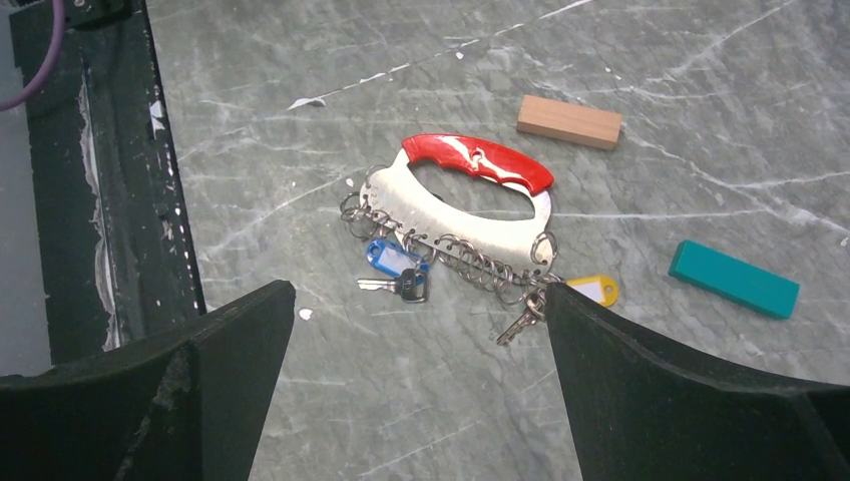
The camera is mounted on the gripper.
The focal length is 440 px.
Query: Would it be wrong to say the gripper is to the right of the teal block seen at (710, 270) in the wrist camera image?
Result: Yes
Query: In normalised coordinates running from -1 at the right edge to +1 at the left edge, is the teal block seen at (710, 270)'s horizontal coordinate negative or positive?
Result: Negative
